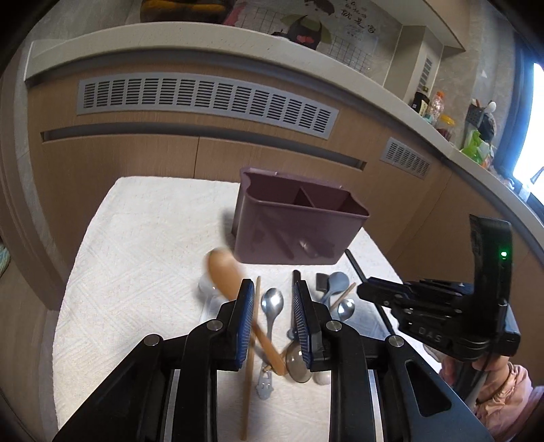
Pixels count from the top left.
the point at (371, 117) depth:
44.0 cm
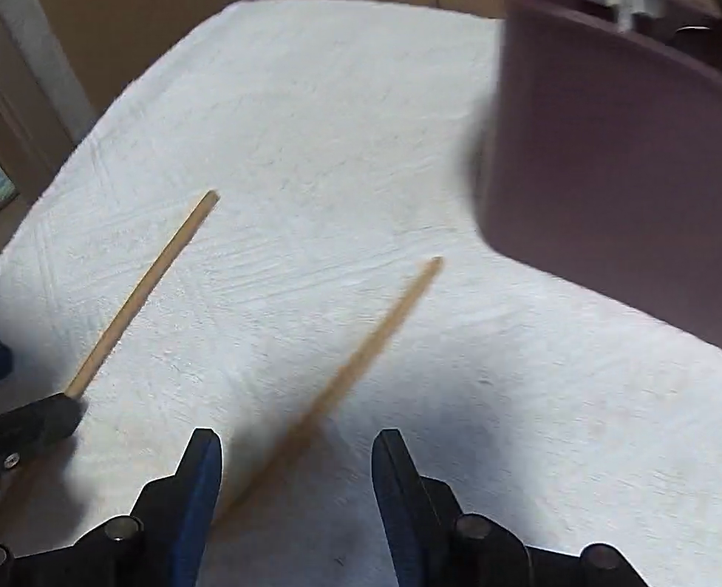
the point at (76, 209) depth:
20.8 cm
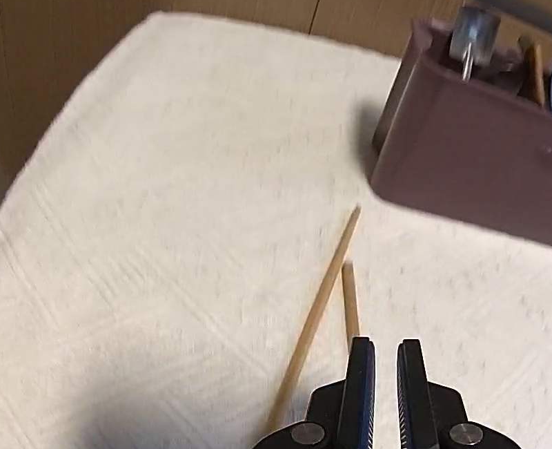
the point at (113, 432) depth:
16.4 cm
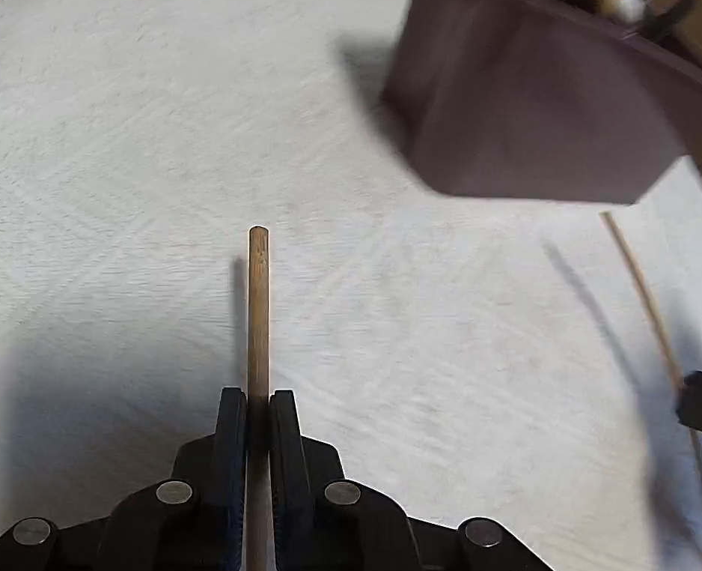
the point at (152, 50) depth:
21.1 cm
